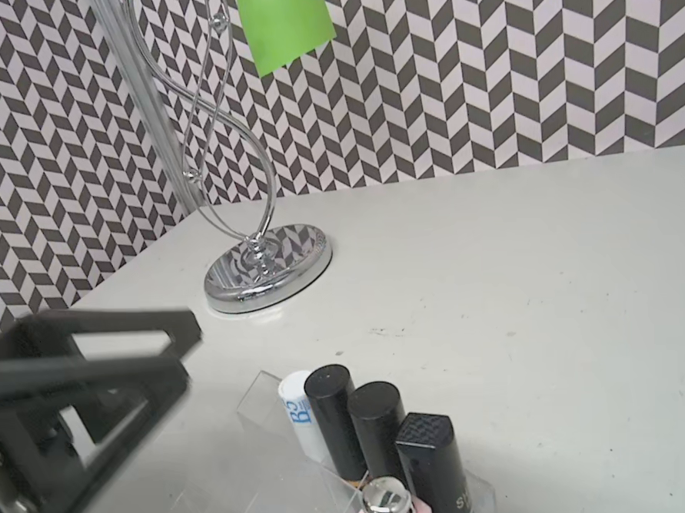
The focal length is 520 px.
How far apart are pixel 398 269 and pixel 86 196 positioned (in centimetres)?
53.1

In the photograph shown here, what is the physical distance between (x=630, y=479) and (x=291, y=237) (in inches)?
15.62

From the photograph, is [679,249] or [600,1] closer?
[679,249]

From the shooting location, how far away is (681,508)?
244 millimetres

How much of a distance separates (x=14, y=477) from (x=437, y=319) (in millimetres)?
321

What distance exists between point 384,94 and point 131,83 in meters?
0.432

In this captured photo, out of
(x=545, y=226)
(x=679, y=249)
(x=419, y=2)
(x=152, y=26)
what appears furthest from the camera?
(x=152, y=26)

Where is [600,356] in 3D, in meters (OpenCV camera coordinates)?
(0.153, 0.060, 0.340)

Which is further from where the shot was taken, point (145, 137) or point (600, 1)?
point (145, 137)

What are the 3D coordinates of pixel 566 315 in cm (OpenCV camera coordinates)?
(14.9, 4.1, 38.1)

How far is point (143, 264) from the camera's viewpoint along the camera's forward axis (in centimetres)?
71.5

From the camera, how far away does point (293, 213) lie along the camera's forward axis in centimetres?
70.3

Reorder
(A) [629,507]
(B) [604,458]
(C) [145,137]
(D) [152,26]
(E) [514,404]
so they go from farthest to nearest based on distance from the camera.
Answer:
1. (C) [145,137]
2. (D) [152,26]
3. (E) [514,404]
4. (B) [604,458]
5. (A) [629,507]

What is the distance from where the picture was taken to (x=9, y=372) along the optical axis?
0.150 metres

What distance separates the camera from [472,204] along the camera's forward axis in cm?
57.0

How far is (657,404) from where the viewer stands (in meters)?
0.300

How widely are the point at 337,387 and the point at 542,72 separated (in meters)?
0.484

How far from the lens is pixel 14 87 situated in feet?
2.237

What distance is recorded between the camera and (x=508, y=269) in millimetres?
451

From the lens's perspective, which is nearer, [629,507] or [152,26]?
[629,507]

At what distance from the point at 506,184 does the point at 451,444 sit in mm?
454

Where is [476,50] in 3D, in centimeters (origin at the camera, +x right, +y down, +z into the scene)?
(12.9, -19.0, 60.3)

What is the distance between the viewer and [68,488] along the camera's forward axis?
165 millimetres
